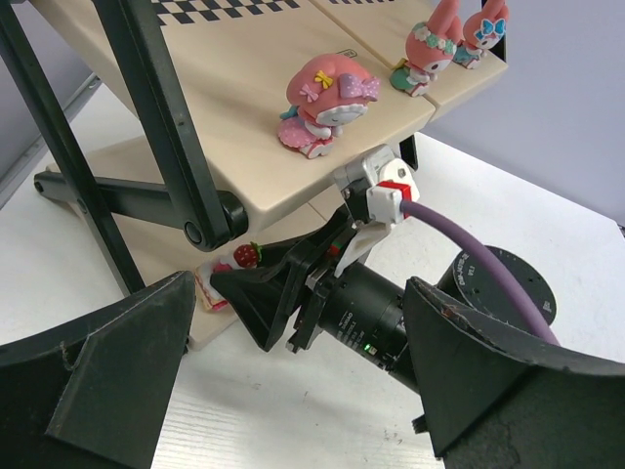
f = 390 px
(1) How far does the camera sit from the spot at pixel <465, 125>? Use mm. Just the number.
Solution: 804
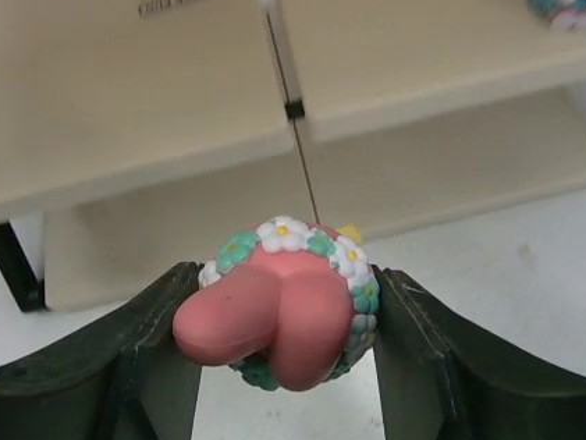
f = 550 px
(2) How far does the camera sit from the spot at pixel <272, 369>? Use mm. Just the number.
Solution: 121
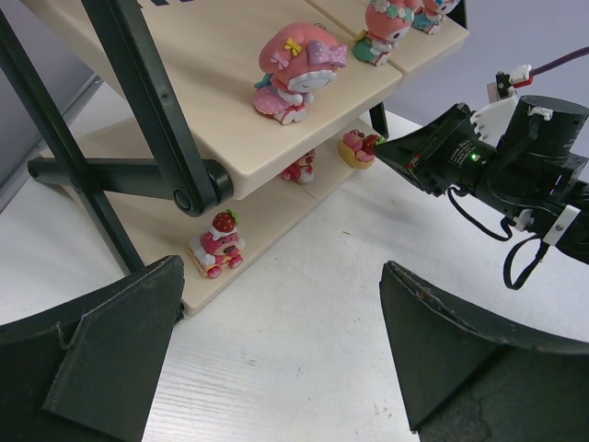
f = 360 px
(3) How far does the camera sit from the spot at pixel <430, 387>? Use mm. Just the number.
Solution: 95
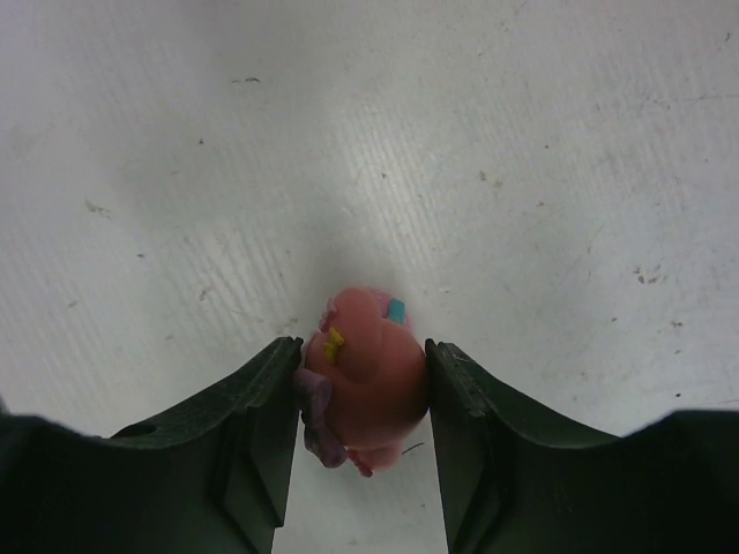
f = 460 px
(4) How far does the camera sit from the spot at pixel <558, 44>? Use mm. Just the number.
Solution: 177
